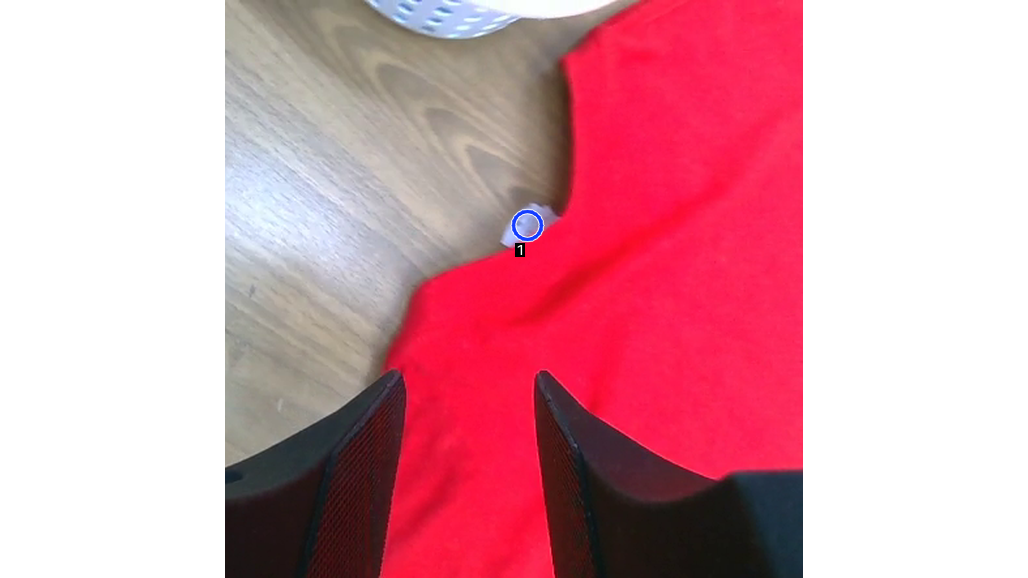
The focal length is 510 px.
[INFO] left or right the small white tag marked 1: Right
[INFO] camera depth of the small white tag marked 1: 0.244m
